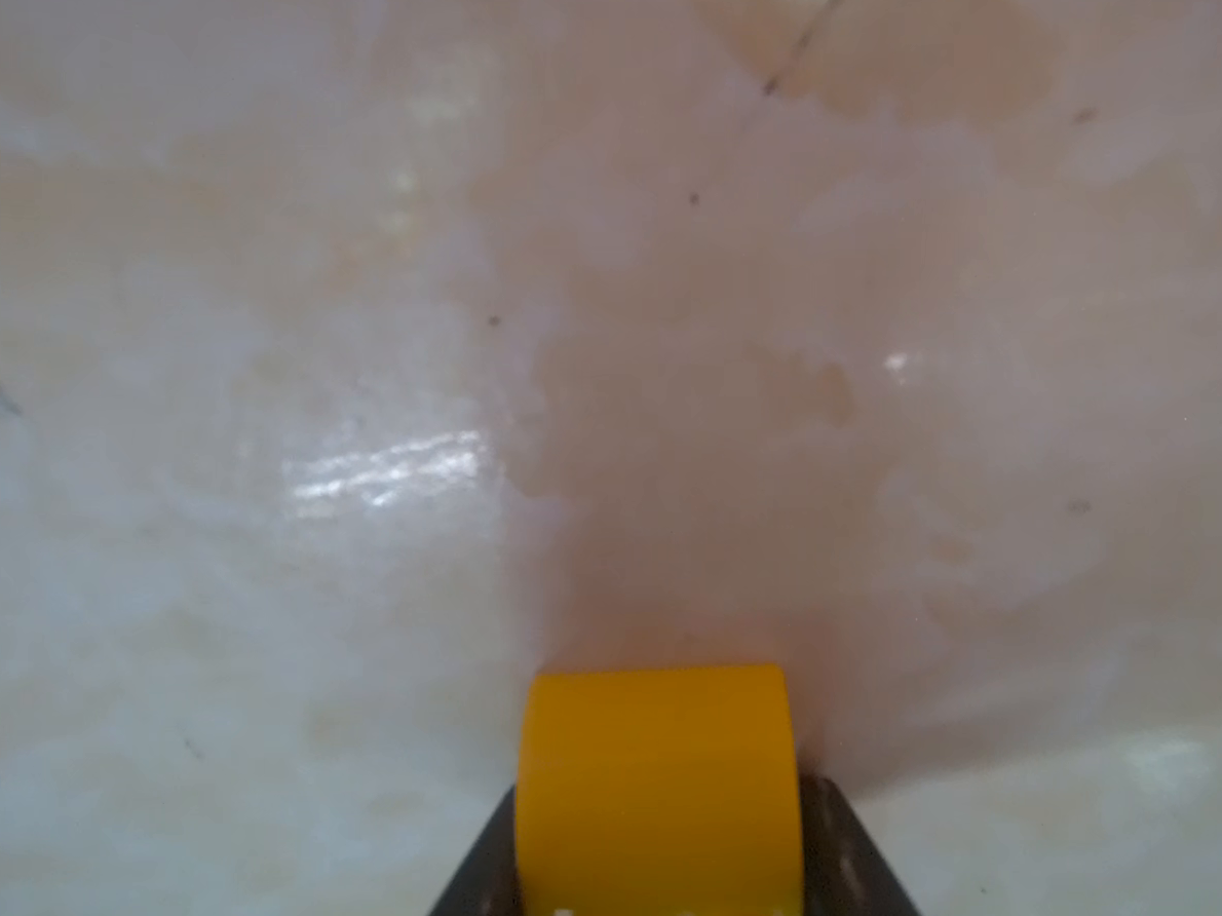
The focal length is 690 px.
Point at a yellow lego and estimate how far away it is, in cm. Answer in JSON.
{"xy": [654, 794], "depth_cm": 7.6}
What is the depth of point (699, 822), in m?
0.075
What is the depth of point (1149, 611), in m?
0.081
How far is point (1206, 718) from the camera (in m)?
0.089
